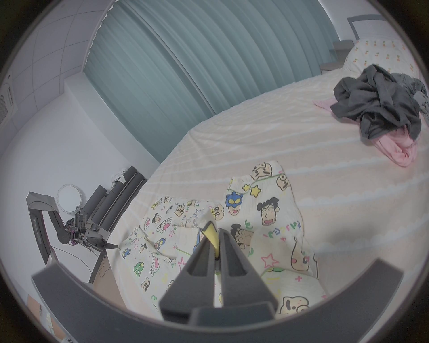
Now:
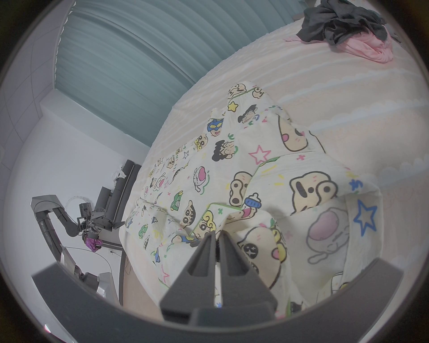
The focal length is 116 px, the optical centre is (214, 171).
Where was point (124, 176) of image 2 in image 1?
[123, 181]
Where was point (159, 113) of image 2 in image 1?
[173, 132]
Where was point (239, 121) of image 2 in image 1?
[258, 209]
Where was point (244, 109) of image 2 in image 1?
[265, 197]
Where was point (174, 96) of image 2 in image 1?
[192, 120]
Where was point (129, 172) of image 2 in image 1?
[130, 179]
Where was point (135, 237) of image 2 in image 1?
[131, 271]
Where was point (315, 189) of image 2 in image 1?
[296, 308]
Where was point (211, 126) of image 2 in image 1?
[230, 201]
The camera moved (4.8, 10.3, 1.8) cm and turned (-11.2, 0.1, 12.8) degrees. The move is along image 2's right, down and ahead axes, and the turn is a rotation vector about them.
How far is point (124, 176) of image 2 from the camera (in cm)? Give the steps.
Match in image 1: (123, 181)
Lens distortion: too large to triangulate
Depth by eye: about 171.2 cm
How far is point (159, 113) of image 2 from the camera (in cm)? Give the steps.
Match in image 1: (173, 132)
Lens distortion: too large to triangulate
Depth by eye: about 159.6 cm
